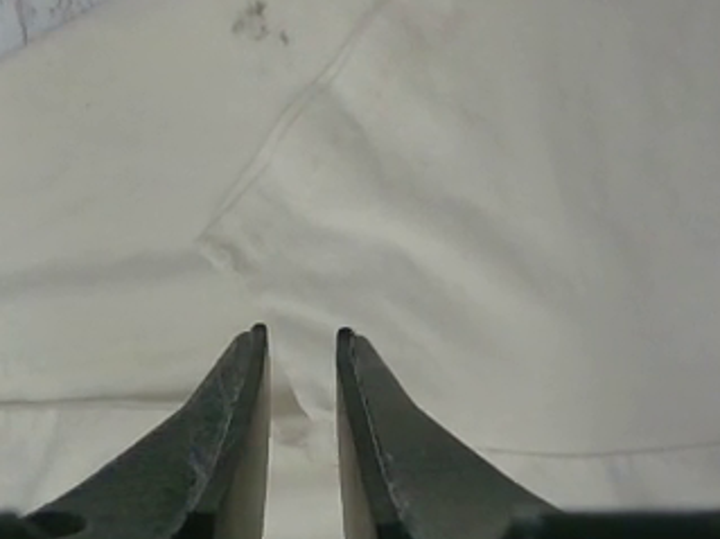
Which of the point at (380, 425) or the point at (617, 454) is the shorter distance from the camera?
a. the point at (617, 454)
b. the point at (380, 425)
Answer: b. the point at (380, 425)
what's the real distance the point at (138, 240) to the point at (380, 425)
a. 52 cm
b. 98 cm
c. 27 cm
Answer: c. 27 cm
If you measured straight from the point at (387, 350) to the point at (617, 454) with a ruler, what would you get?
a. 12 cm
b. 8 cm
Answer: b. 8 cm
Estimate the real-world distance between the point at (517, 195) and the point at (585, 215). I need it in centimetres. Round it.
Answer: 2 cm.
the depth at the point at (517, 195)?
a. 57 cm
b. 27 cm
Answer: b. 27 cm
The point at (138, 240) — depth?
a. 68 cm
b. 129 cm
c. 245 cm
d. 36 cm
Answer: d. 36 cm
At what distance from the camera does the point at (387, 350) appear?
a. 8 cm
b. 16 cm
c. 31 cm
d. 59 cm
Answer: c. 31 cm
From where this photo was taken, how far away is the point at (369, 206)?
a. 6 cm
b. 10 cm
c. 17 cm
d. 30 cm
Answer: d. 30 cm
